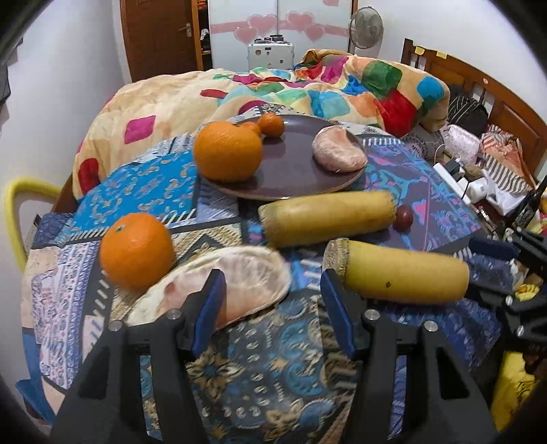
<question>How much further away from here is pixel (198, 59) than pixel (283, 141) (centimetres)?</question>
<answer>109.7 cm</answer>
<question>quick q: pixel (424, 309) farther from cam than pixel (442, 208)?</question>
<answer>no</answer>
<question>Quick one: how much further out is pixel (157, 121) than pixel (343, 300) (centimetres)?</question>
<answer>32.9 cm</answer>
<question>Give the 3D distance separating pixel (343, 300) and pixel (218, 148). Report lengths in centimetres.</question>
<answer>14.5 cm</answer>
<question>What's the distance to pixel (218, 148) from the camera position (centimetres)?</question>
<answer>16.3 cm</answer>
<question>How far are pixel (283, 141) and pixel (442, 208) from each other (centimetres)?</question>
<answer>21.5 cm</answer>
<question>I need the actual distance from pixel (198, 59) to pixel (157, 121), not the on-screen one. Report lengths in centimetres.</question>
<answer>154.9 cm</answer>
